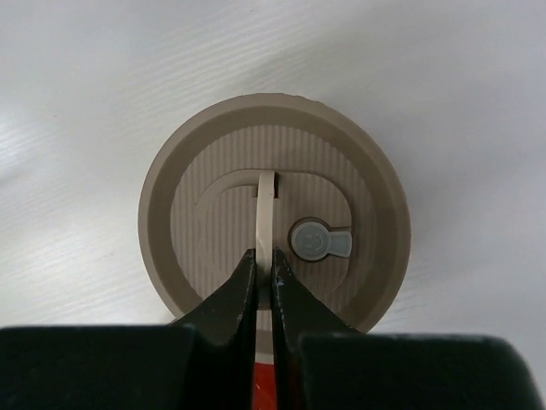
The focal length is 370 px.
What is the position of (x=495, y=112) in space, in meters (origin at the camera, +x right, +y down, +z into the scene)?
(0.111, -0.046, 0.180)

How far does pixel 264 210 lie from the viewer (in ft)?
0.43

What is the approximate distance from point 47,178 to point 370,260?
0.715 ft

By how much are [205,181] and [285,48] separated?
9.5 cm

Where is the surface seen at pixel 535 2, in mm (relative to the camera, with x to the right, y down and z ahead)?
(124, -96, 171)

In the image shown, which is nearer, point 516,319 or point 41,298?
point 516,319

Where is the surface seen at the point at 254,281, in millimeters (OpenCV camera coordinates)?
(-5, 23, 110)

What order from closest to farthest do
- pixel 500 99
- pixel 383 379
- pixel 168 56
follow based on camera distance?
pixel 383 379 < pixel 500 99 < pixel 168 56

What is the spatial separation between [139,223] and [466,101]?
169mm

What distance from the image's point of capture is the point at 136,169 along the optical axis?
228 mm

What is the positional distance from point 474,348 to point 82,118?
25.3 cm

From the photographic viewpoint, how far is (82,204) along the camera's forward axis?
0.787 ft

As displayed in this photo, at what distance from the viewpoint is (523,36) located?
6.82 inches

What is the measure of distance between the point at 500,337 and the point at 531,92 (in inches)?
5.01

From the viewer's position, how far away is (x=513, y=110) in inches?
7.02

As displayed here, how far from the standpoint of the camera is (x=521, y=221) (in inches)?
7.25

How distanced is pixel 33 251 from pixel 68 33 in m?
0.15

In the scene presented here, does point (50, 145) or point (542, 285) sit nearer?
point (542, 285)

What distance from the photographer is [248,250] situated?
0.473 feet

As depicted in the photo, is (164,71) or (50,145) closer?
(164,71)

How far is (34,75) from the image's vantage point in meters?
0.23

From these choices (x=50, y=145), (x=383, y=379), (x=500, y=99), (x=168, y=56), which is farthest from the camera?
(x=50, y=145)

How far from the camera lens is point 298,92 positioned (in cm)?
20.0
